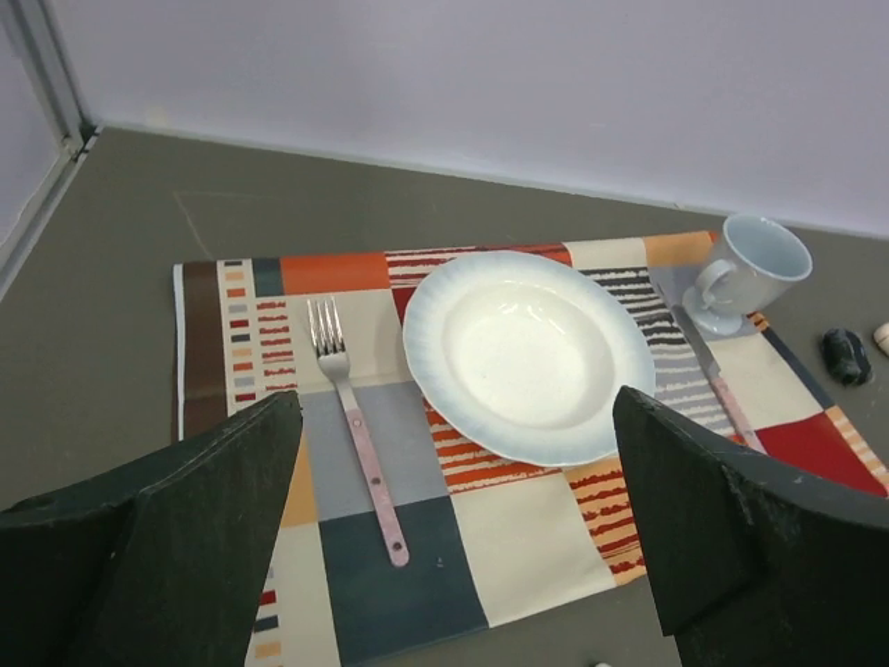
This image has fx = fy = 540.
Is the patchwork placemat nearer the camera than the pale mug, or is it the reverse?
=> The patchwork placemat.
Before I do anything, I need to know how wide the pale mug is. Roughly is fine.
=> About 8 centimetres.
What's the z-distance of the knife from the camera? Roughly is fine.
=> About 52 centimetres.
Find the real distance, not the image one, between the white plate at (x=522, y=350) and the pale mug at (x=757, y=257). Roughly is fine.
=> About 25 centimetres.
